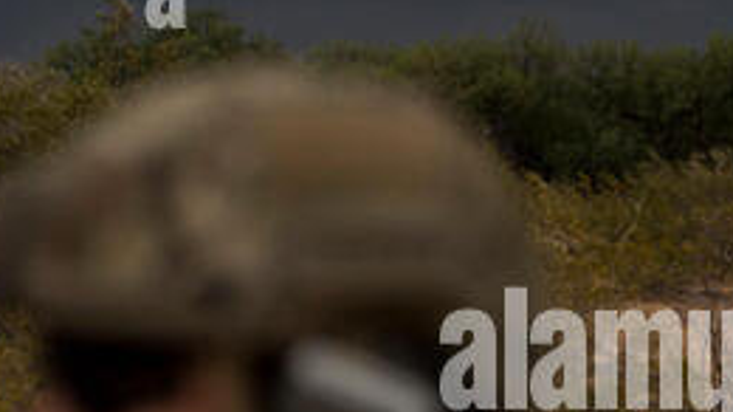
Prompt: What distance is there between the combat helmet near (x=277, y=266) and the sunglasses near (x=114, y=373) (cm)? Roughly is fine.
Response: Roughly 13 centimetres.

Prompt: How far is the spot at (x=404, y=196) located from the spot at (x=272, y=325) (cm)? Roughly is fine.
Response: ~10 centimetres

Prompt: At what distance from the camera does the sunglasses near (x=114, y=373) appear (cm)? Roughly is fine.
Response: I'd estimate 141 centimetres.

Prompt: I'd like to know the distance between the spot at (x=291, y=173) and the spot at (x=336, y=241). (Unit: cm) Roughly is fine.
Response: About 5 centimetres.

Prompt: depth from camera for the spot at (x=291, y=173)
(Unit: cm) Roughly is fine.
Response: It's roughly 135 centimetres from the lens.

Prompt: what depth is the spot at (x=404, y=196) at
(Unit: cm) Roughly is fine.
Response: Depth: 137 centimetres.

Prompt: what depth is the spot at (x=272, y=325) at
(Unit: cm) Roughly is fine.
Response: Around 134 centimetres.

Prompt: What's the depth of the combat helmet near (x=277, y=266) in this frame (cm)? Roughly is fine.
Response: It's about 134 centimetres away.

